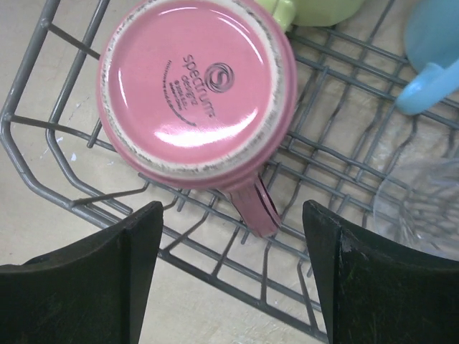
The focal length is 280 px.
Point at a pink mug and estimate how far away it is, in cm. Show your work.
Pixel: (197, 86)
Edge pixels: (97, 98), (290, 123)
Size in pixels = √((290 - 97)² + (123 - 98)²) = 195 px
Actual size ≈ 8.2 cm
Depth = focal length × actual size / size in pixels = 280 × 8.2 / 195 = 11.8 cm
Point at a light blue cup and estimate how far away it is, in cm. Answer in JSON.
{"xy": [434, 50], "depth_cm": 18.3}
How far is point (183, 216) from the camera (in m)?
0.25
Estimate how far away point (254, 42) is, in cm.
11.1
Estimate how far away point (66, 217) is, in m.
0.26
